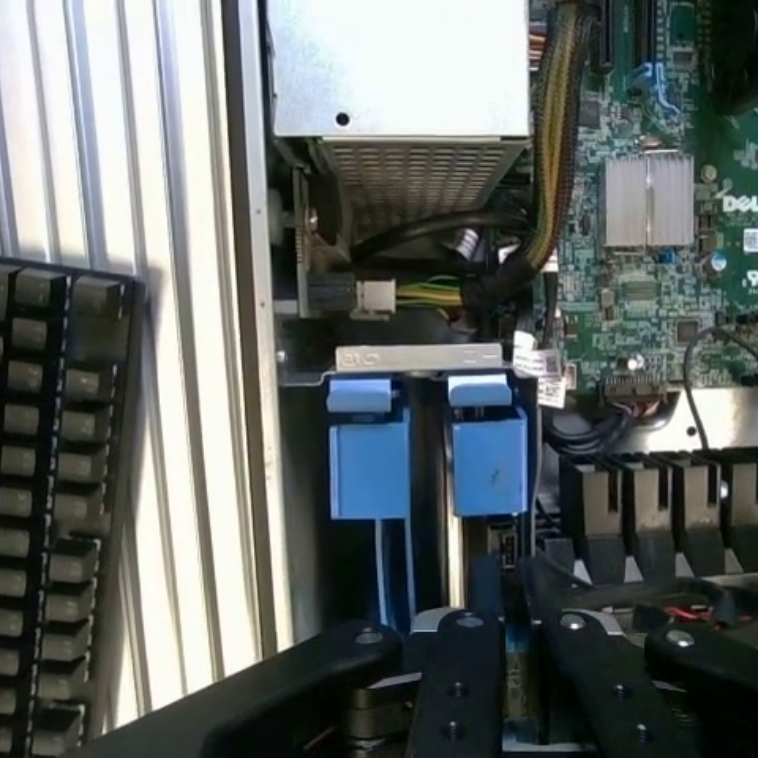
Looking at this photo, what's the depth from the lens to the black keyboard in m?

0.28 m

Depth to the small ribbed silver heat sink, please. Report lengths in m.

0.30 m

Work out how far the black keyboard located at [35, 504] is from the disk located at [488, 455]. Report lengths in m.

0.24 m

